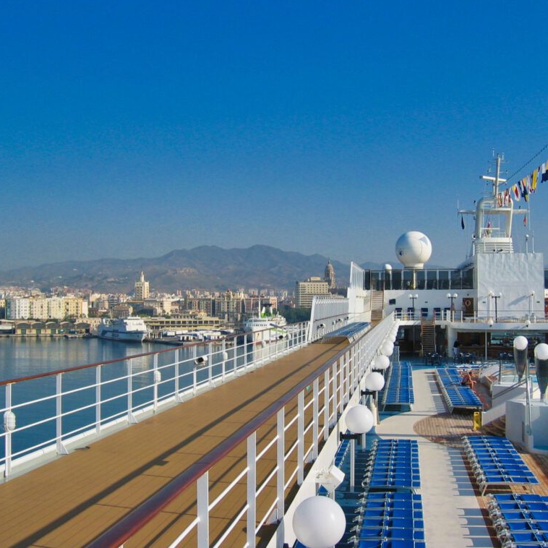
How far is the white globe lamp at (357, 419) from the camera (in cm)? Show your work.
Edge pixels: (344, 419), (374, 419)
Actual size ≈ 27.7 cm
Size in the image = 374 - 344 = 30 px
Focal length ≈ 650 px
Distance = focal length × actual size / size in the image = 650 × 27.7 / 30 = 600.2 cm
